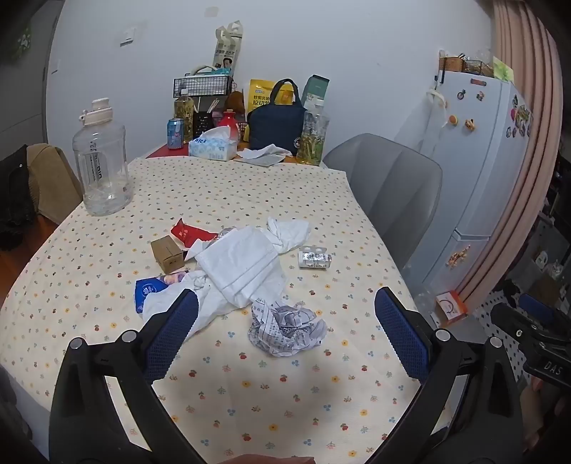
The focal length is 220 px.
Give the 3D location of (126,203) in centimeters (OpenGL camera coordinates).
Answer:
(-33.4, 5.3, -37.2)

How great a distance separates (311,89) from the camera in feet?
2.88

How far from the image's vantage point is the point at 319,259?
11.87 inches

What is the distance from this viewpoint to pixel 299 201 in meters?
0.49

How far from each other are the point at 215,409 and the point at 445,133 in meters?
1.40

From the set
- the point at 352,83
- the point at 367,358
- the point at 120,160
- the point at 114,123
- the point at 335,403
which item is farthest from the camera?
the point at 352,83

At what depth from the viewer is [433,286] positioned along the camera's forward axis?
107.5 centimetres

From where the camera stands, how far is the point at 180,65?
2.545 ft

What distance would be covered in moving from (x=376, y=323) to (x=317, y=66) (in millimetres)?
1116

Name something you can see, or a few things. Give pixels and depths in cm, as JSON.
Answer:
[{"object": "floral-clothed desk", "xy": [250, 393], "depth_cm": 16.0}, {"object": "crumpled printed paper ball", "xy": [287, 330], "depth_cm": 17.3}]

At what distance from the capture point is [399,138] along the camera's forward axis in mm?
1092

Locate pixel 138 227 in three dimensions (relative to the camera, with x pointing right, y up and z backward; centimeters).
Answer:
(-25.7, 0.3, -32.3)

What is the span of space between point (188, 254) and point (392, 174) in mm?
712

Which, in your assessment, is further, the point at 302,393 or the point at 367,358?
the point at 367,358

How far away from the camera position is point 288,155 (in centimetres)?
76.8

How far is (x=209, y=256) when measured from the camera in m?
0.22

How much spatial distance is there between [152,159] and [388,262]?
72.5 cm

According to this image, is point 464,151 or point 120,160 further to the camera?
point 464,151
